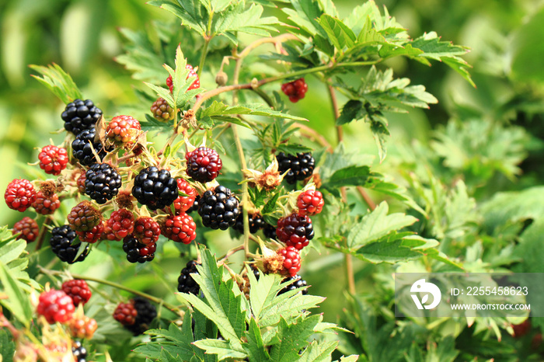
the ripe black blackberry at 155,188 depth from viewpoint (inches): 12
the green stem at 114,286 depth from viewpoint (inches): 15
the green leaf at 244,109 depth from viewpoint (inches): 13
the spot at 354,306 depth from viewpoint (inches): 17
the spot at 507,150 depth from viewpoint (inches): 22
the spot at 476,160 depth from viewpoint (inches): 22
